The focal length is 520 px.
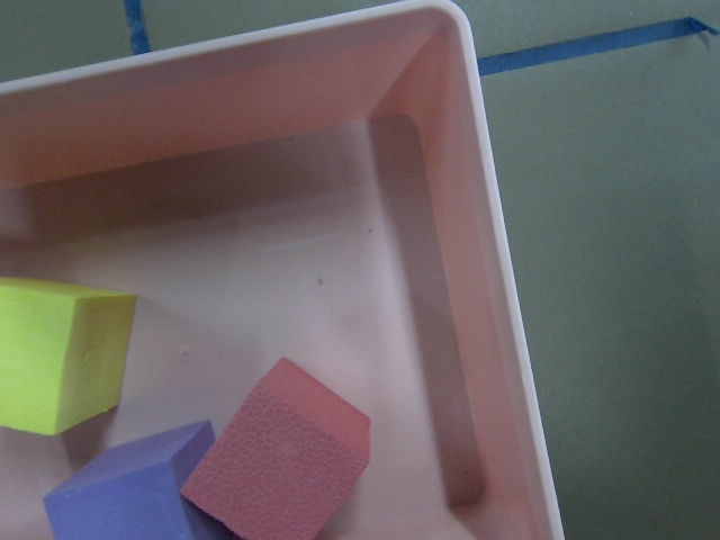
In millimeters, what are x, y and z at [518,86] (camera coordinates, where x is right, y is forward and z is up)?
(88, 294, 103)

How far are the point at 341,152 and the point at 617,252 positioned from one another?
0.541ft

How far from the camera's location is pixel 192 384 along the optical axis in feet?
0.96

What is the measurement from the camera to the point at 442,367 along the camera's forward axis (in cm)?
29.2

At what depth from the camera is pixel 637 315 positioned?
0.29 m

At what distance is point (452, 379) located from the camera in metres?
0.29

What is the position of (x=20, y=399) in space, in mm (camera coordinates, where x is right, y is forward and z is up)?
(-153, 233, -59)

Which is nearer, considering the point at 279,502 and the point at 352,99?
the point at 279,502

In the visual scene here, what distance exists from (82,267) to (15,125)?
0.10 metres

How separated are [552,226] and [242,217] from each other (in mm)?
175

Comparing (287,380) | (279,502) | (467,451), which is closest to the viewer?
(279,502)

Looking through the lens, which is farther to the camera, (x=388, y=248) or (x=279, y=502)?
(x=388, y=248)

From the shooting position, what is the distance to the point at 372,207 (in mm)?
293

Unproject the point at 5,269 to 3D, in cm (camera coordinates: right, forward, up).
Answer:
(-20.4, 29.6, -0.1)

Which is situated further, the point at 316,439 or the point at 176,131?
the point at 176,131

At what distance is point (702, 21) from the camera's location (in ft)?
0.96

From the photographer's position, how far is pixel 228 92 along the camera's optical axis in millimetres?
230

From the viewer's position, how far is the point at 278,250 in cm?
29.4

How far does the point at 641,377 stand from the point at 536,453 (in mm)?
137

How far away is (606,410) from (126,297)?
27.3cm

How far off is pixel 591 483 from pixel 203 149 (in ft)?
0.94

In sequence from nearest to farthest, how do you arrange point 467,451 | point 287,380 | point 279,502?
point 279,502, point 287,380, point 467,451

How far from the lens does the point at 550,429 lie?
0.29m
